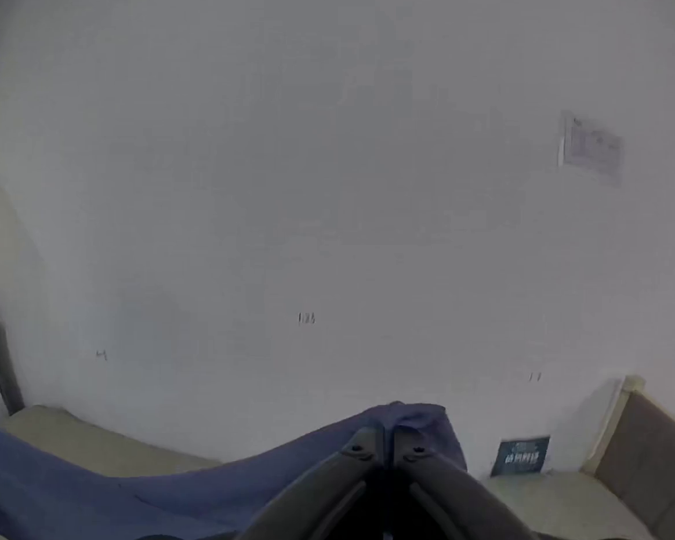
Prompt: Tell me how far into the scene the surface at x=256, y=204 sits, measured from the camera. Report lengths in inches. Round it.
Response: It's about 29 inches away.

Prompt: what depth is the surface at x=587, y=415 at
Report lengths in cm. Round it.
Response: Maybe 74 centimeters.

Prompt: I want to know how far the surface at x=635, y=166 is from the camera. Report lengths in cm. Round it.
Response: 62 centimeters, roughly.

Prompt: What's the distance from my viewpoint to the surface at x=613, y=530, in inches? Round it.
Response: 17 inches, roughly.

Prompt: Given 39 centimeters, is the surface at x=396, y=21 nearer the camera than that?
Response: no

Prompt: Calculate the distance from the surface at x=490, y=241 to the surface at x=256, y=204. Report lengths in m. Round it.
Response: Close to 0.54 meters.

